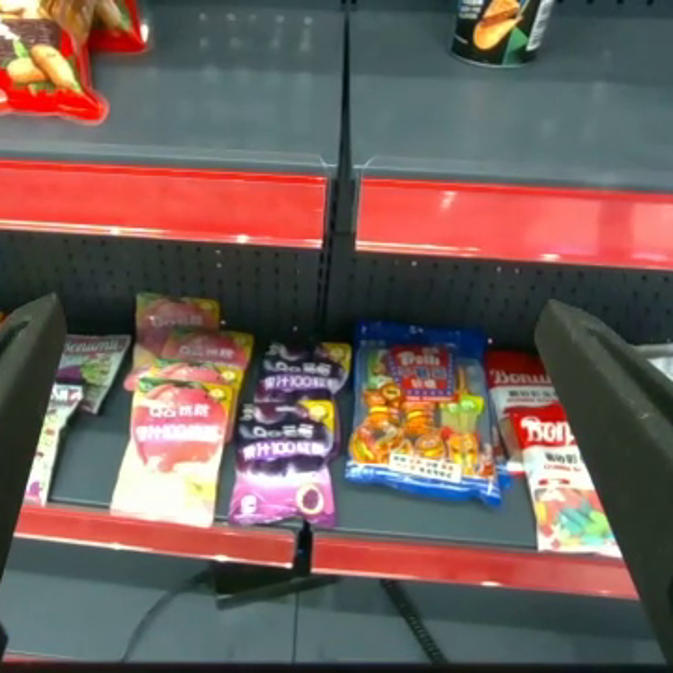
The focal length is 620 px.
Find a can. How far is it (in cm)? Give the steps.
Pixel: (511, 27)
Edges: (455, 33), (543, 33)
Apparent size = 543 − 455 = 88 px
True size ≈ 6.1 cm
Depth = focal length × true size ÷ apparent size = 620 × 6.1 ÷ 88 = 43.0 cm
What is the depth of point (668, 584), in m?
0.09
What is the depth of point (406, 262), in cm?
72.9
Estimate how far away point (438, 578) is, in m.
0.63
